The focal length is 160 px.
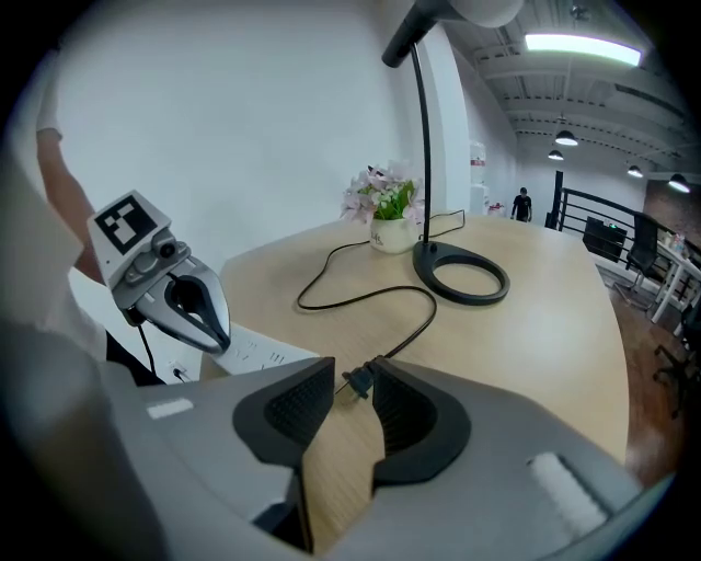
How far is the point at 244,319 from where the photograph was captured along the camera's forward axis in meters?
0.248

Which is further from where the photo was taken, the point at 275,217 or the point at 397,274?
the point at 275,217

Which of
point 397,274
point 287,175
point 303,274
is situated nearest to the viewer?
point 397,274

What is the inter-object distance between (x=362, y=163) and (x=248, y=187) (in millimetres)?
616

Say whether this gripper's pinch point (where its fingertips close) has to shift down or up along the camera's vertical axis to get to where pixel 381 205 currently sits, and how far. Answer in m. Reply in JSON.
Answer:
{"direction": "up", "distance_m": 0.188}

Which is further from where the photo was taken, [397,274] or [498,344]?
[397,274]

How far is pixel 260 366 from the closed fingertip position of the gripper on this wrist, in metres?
0.095

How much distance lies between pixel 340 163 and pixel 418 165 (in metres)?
0.625

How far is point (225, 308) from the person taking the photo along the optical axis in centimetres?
15.3

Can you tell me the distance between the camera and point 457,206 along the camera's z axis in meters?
1.140

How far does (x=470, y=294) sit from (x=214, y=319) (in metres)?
0.320

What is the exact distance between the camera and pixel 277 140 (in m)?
0.561

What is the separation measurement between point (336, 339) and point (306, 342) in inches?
1.54

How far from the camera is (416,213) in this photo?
30.6 cm

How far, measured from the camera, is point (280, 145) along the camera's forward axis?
0.577 m

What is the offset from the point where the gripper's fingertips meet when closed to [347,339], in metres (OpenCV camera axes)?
(0.002, 0.020, 0.086)

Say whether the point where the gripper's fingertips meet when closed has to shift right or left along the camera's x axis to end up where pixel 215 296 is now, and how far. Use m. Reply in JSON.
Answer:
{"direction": "left", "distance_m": 0.145}

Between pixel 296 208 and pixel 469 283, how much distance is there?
0.754 meters

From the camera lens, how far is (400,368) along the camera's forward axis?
0.265 ft

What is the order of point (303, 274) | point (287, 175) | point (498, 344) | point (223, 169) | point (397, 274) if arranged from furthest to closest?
point (287, 175) > point (223, 169) > point (303, 274) > point (397, 274) > point (498, 344)

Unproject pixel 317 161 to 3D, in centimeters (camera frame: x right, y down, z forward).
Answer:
(-16.8, -56.5, 69.4)

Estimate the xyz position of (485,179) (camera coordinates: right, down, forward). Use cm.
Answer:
(157.8, -117.4, 146.1)

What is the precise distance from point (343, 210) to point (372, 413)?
35.3 cm

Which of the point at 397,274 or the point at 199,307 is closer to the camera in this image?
the point at 199,307

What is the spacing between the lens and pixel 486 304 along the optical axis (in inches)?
7.59

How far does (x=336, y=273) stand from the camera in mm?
338

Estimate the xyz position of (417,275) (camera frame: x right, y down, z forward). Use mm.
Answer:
(118, -5, 285)
